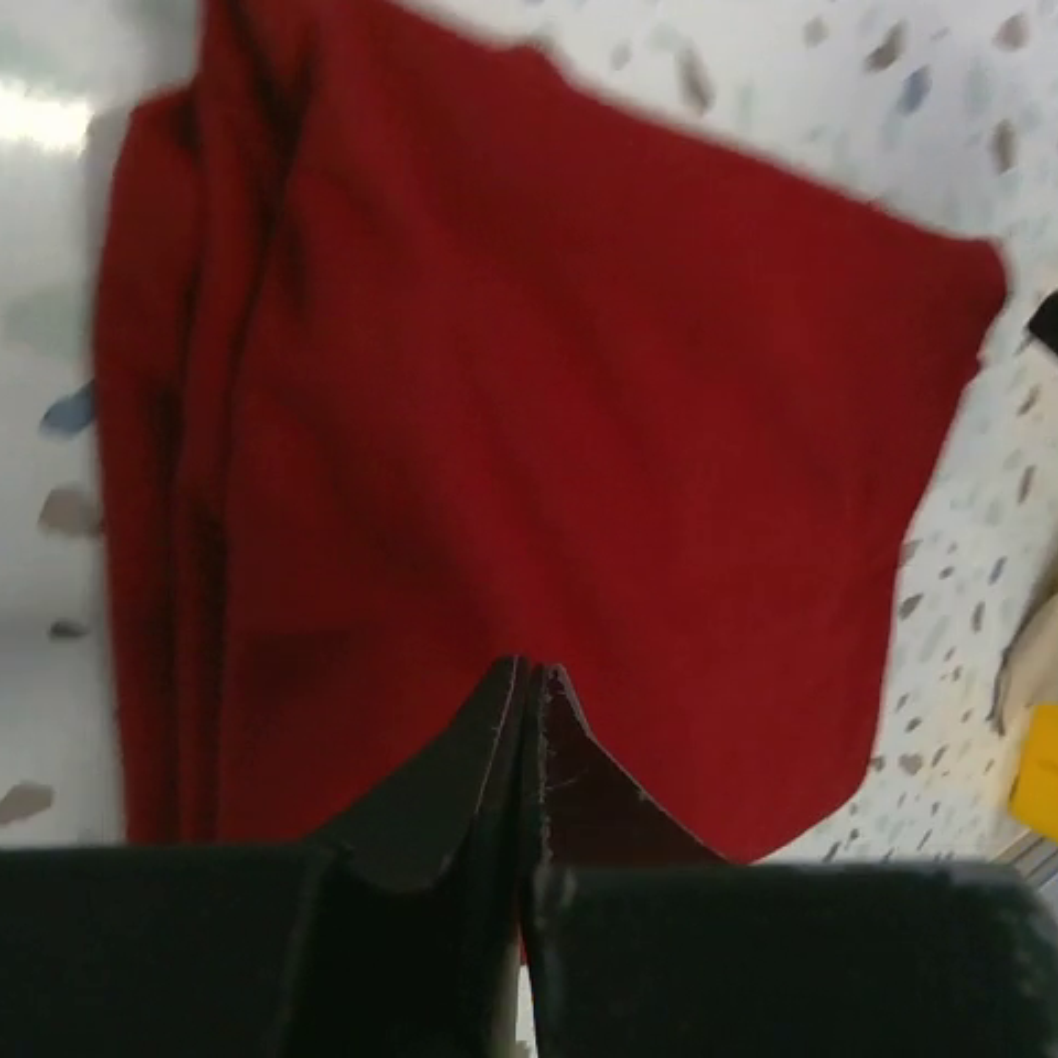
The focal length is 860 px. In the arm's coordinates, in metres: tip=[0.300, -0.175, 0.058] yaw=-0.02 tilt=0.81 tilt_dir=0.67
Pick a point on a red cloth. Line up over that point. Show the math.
Red cloth: pixel (486, 364)
Where the gripper would land: (406, 596)
Error right in the picture ≈ 0.024 m
Error up in the picture ≈ 0.045 m
Picture right, in the arm's axes = (cos(yaw), sin(yaw)) = (cos(-0.02), sin(-0.02)) = (1.000, -0.020)
Picture up, in the arm's axes = (-sin(yaw), cos(yaw)) = (0.020, 1.000)
Move = error right * picture right + error up * picture up = 0.024 * (1.000, -0.020) + 0.045 * (0.020, 1.000) = (0.025, 0.045) m
Target = tip + move = (0.300, -0.175) + (0.025, 0.045) = (0.325, -0.130) m
Distance to move = sqrt(0.025^2 + 0.045^2) = 0.051 m
Already lined up (within 0.02 m)? 0.051 >= 0.02, so no
